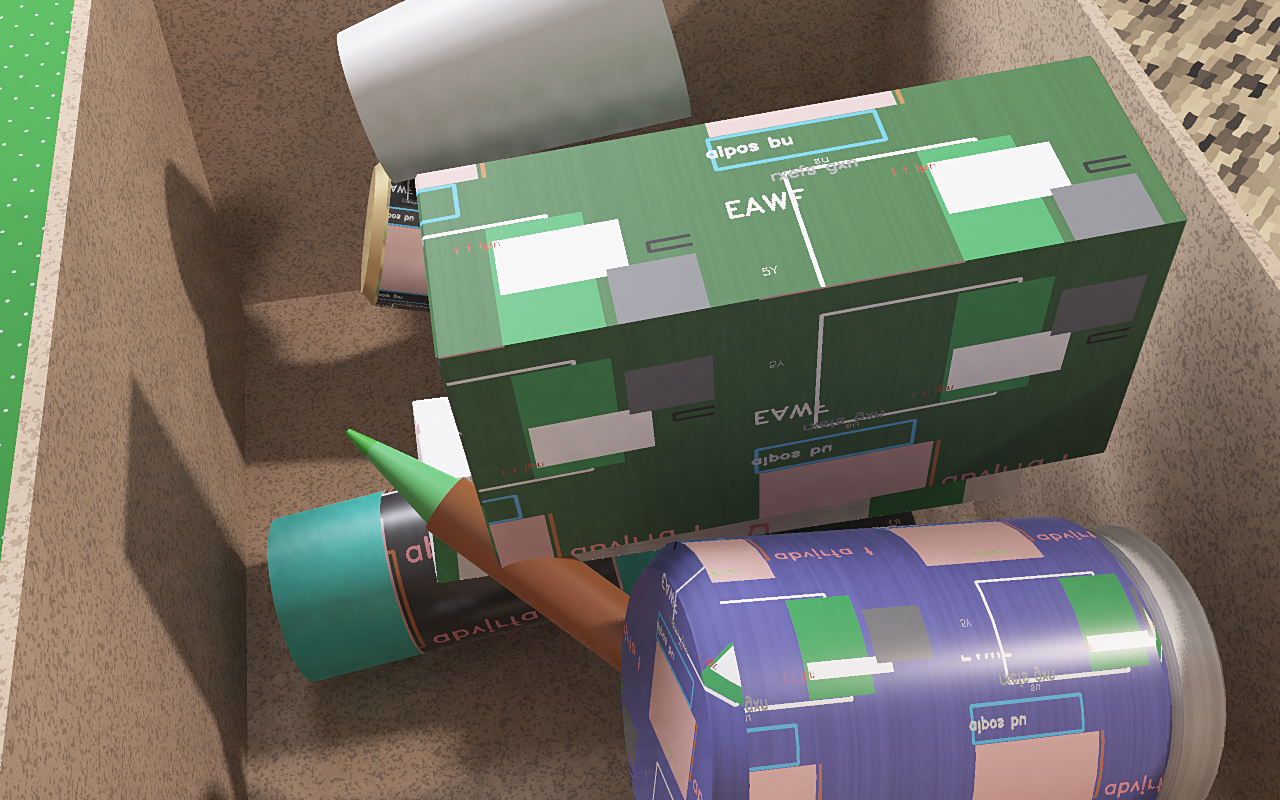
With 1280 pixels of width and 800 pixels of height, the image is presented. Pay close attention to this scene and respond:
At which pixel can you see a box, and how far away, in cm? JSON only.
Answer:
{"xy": [794, 305], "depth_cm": 31.1}

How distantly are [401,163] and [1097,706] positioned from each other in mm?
268

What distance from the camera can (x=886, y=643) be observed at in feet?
0.977

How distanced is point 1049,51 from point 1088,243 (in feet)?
0.486

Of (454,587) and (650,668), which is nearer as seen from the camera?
(650,668)

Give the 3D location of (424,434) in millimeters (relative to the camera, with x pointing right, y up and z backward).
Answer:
(-65, -10, -415)

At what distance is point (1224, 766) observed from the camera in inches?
15.43

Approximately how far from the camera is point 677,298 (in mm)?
309

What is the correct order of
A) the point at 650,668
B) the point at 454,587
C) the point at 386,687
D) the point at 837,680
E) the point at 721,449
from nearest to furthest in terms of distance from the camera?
the point at 837,680
the point at 650,668
the point at 721,449
the point at 454,587
the point at 386,687

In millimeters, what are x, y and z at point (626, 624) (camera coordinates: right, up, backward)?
(-3, -57, -349)

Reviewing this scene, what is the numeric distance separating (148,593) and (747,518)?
6.53 inches

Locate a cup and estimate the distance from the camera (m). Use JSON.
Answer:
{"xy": [507, 77], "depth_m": 0.428}

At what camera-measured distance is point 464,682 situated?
507mm

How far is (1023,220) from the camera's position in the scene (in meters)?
0.315

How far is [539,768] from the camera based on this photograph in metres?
0.485

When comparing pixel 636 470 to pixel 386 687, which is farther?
pixel 386 687

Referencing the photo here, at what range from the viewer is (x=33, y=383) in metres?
0.313

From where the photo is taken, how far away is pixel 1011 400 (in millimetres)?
358

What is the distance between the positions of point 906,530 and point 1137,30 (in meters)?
1.750
